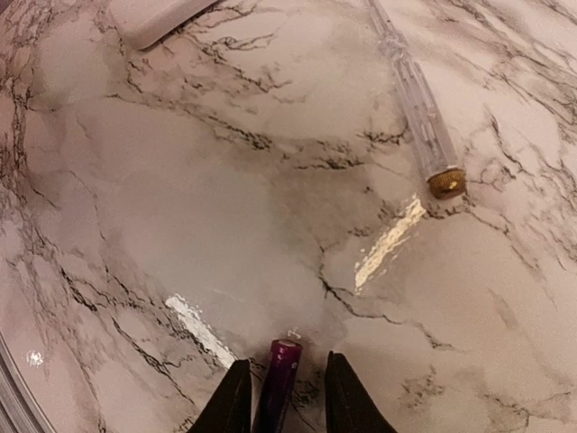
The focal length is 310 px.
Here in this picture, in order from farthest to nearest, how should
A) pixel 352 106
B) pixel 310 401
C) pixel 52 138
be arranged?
pixel 52 138 > pixel 352 106 > pixel 310 401

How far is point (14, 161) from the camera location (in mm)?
146

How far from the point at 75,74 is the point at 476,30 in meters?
0.232

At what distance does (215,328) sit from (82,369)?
0.237 feet

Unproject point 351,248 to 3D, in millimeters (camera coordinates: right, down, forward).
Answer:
(24, 12, 105)

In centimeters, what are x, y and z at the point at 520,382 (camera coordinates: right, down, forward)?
(9.1, 6.4, 8.2)

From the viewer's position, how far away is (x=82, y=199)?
0.128 m

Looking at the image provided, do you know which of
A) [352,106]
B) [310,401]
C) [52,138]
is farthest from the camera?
[52,138]

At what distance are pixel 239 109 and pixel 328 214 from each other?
0.058 m

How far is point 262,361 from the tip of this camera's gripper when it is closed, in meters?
0.011

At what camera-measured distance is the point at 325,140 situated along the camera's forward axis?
0.115 metres

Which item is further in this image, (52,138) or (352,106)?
(52,138)

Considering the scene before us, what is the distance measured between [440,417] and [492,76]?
0.475ft

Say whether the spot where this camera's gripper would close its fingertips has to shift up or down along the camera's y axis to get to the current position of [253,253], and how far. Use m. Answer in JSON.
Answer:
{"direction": "up", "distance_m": 0.037}

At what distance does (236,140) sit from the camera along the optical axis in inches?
4.77

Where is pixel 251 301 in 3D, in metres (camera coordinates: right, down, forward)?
(-0.011, 0.030, 0.106)

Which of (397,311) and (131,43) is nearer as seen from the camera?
(397,311)

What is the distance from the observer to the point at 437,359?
0.091m

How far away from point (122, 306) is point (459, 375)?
132 mm

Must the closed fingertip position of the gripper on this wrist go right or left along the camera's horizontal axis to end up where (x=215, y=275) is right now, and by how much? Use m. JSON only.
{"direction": "left", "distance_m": 0.026}

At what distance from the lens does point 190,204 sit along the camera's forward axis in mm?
118

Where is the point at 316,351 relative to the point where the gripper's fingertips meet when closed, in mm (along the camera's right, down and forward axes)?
(10, -5, 5)

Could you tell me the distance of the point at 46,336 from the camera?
11.5 centimetres

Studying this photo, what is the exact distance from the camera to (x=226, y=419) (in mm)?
60

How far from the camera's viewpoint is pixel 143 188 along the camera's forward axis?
12.3cm

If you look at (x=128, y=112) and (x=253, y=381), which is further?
(x=128, y=112)

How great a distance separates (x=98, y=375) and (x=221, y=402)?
8.0 cm
